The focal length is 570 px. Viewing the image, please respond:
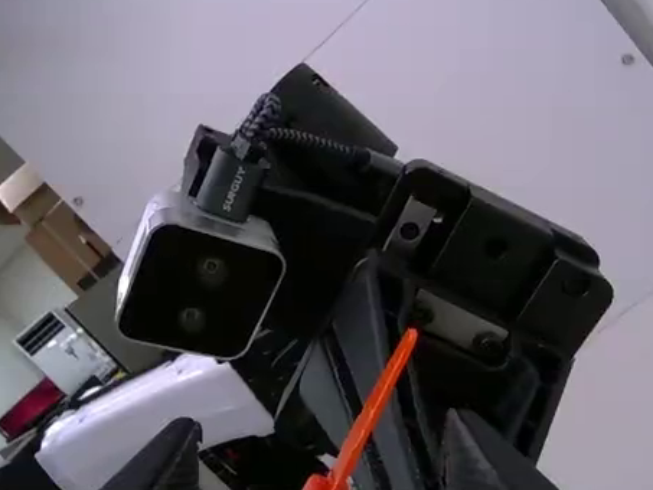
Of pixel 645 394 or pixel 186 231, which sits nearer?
pixel 186 231

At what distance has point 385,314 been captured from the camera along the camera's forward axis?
0.147 m

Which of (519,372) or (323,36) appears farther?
(323,36)

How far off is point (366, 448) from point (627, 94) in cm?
81.9

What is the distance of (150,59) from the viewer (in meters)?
0.805

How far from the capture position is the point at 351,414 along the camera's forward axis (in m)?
0.146

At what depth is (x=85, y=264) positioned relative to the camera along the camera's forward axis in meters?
2.804

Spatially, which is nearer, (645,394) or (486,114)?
(645,394)

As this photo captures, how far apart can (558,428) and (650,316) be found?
217mm

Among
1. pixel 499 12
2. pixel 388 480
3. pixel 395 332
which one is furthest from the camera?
pixel 499 12

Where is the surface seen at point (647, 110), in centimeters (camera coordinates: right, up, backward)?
(45.4, 19.0, -79.5)

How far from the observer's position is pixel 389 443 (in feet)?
0.407

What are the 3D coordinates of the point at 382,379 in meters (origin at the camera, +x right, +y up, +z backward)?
(0.013, -0.031, -0.129)

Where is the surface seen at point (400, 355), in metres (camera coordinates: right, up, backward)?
(0.017, -0.025, -0.130)

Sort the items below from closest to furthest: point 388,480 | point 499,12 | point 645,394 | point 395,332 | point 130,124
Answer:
1. point 388,480
2. point 395,332
3. point 645,394
4. point 499,12
5. point 130,124

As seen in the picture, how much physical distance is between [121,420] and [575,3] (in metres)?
0.761

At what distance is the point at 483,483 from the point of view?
0.243 feet

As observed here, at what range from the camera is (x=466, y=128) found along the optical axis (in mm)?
812

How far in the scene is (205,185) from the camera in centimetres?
16.2

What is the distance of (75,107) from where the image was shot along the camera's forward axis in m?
0.829

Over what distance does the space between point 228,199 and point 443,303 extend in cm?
6.7

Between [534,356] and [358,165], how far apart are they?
96mm

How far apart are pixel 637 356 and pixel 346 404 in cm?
76.1
